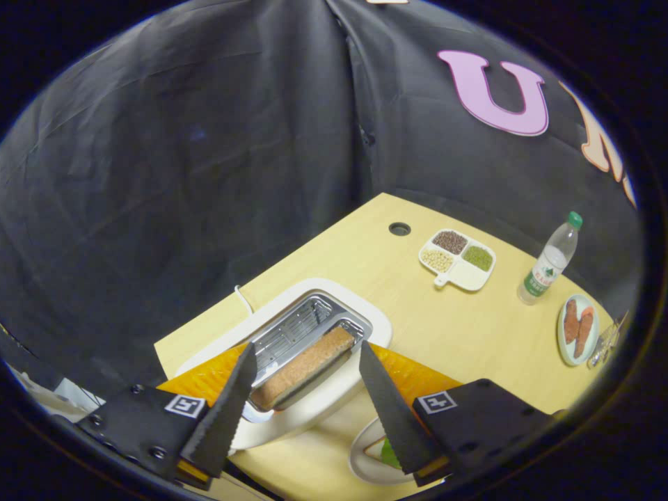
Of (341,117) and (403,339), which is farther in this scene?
(341,117)

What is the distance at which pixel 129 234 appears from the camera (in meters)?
0.419

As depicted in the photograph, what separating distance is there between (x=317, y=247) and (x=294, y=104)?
19.94 inches

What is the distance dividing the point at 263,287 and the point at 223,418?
0.397 m

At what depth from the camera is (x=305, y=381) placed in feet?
0.423

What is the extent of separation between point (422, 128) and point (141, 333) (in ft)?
3.928

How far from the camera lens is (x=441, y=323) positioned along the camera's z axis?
343 mm

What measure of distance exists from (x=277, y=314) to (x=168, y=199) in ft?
1.676

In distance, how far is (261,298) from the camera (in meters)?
0.421

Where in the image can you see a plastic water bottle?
(550,261)

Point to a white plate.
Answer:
[363, 456]

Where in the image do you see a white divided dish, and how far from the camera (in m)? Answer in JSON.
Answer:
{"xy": [465, 277], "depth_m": 0.397}

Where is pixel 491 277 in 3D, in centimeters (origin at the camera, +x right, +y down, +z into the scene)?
(34.2, 6.2, 40.4)

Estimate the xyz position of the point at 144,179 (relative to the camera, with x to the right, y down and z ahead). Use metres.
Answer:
(-0.461, -0.211, 0.393)

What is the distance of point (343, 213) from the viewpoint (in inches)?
31.99

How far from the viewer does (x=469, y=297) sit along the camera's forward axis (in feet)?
1.236

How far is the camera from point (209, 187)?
53.1cm

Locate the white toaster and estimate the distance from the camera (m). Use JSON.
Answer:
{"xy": [349, 307], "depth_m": 0.200}

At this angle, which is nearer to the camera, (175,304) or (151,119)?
(151,119)

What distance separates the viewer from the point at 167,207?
473 mm
